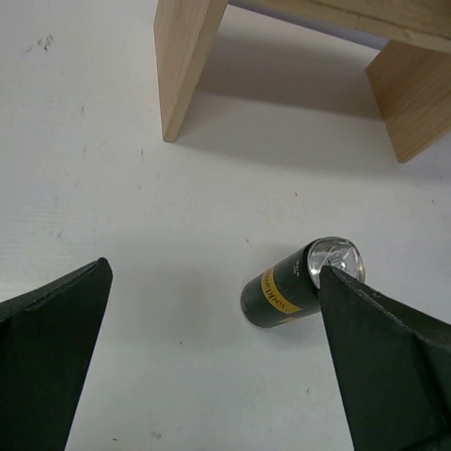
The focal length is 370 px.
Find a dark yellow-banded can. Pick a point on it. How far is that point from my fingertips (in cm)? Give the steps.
Where the fingertips would meet: at (213, 271), depth ≈ 14.9 cm
Dark yellow-banded can: at (282, 296), depth ≈ 32.1 cm
Forward = object depth - fingertip depth = 32.1 - 14.9 = 17.2 cm
Right of the fingertips ≈ 5.3 cm
Down from the fingertips ≈ 4.2 cm
Straight-line distance = √(forward² + right² + down²) = √(17.2² + 5.3² + 4.2²) = 18.5 cm
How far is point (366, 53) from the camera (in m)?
0.683
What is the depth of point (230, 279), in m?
0.415
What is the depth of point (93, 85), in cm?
44.9
